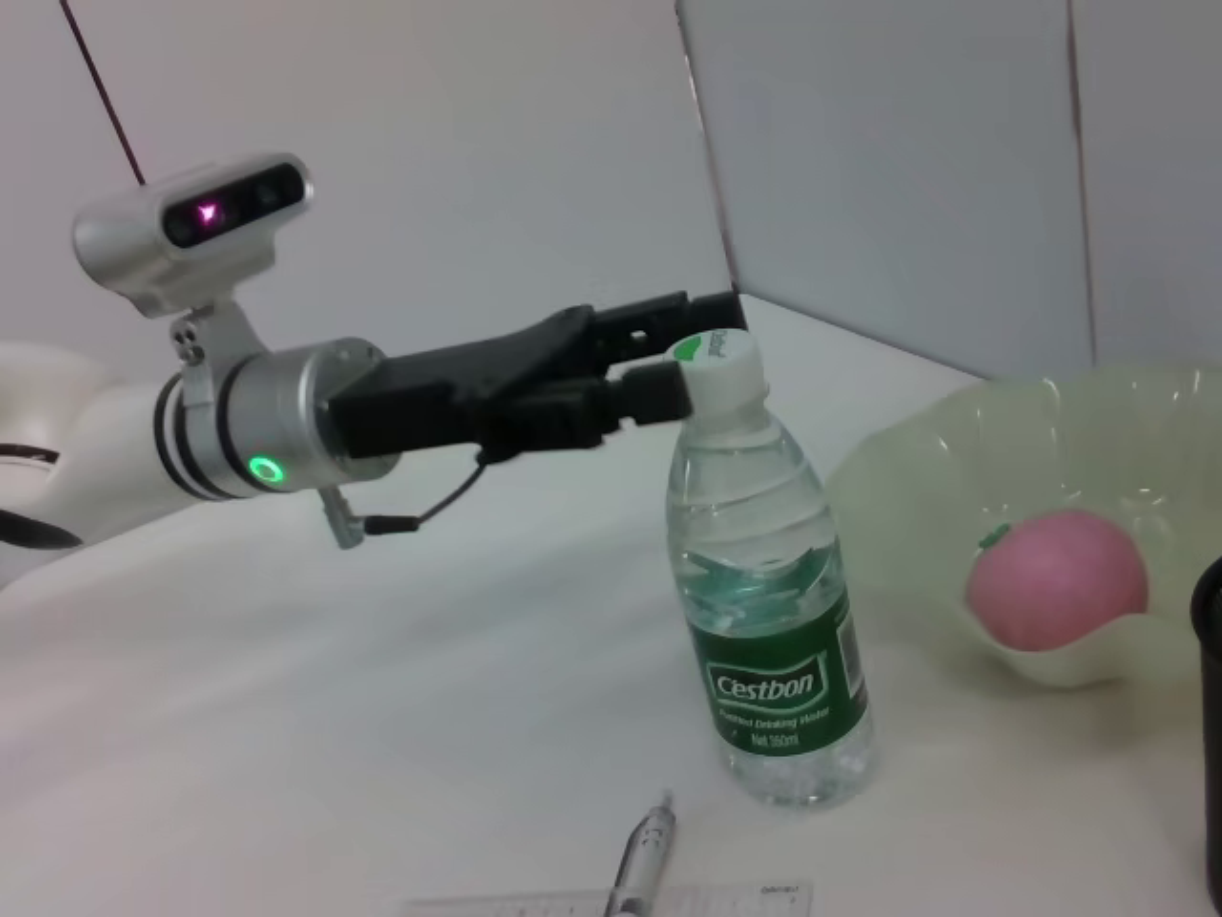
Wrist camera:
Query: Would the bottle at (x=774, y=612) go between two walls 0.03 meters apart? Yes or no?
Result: no
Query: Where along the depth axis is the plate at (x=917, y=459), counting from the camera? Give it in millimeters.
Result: 554 millimeters
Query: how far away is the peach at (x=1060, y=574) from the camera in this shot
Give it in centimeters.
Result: 43.3 centimeters
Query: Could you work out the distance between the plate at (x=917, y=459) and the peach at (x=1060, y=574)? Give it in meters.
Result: 0.131 meters
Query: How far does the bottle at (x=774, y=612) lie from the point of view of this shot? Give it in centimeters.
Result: 39.1 centimeters
